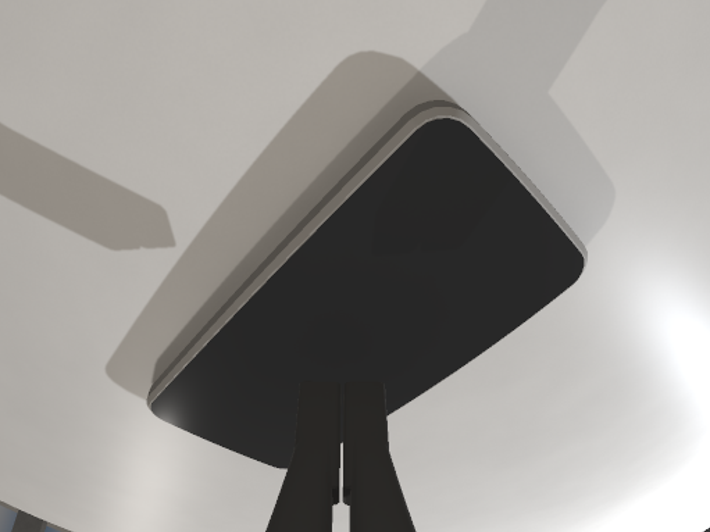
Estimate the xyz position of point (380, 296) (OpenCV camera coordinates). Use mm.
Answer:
(6, 8, 113)

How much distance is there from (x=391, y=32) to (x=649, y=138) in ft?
0.24

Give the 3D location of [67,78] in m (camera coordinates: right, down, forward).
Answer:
(-0.066, -0.043, 0.080)

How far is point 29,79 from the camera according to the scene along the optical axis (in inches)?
3.10

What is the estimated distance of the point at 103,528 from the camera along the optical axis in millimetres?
259

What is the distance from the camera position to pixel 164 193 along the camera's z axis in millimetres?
101

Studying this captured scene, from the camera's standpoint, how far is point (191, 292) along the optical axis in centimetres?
12.0

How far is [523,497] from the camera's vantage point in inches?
9.11

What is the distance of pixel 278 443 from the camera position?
6.12 inches

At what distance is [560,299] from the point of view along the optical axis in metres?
0.13

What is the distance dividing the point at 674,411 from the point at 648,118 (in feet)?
0.60

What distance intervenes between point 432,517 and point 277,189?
0.742 feet

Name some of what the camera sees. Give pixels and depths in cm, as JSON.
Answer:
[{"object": "phone", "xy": [377, 286], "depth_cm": 11.1}]

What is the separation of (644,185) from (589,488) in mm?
229

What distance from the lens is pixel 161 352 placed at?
135 millimetres
